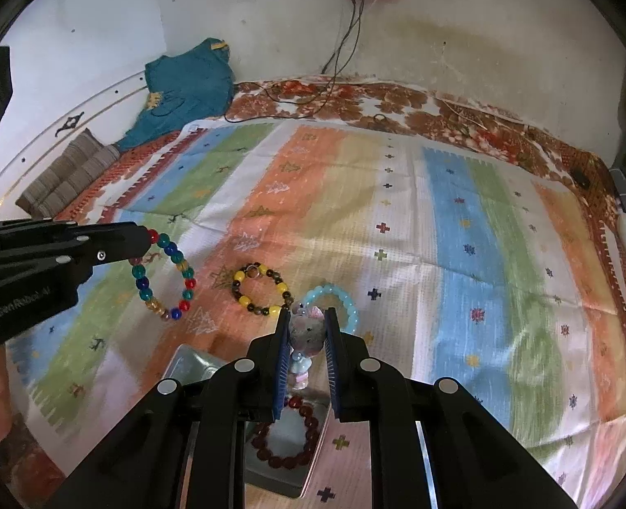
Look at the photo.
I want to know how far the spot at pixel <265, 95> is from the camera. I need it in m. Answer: About 0.763 m from the camera.
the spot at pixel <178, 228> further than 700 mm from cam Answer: no
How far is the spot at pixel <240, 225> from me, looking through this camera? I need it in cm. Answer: 37.8 cm from the camera.
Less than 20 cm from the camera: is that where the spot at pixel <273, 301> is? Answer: no
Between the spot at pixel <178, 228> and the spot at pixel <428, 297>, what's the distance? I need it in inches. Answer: ~15.1 in
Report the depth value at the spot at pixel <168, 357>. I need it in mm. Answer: That's 238 mm.
